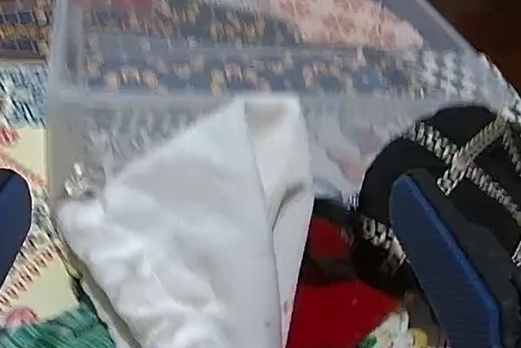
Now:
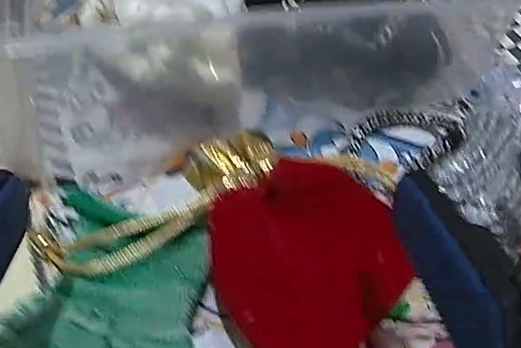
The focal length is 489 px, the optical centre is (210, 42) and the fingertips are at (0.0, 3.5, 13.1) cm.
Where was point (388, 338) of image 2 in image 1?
out of view
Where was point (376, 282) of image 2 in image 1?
[353, 318]
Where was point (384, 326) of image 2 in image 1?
out of view
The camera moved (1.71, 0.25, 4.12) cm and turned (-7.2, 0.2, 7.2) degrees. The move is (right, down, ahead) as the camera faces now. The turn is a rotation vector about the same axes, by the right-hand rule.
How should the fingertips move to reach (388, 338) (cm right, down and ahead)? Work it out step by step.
In image 1: out of view, so can't triangulate
Estimated depth ≈ 13.1 cm
Right of the camera ≈ 5.8 cm
Down from the camera ≈ 9.7 cm
Offset = (right, down, depth) - fingertips = (5.8, 9.7, 13.1) - (0.0, 3.5, 13.1) = (5.8, 6.2, 0.0) cm
Between the fingers? no
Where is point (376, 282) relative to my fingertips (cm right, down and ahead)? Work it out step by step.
In image 1: (353, 318)
Lens distortion: too large to triangulate
Estimated depth ≈ 14.1 cm
Right of the camera ≈ 5.5 cm
Down from the camera ≈ 7.9 cm
Offset = (right, down, depth) - fingertips = (5.5, 7.9, 14.1) - (0.0, 3.5, 13.1) = (5.5, 4.4, 1.0) cm
Between the fingers? no
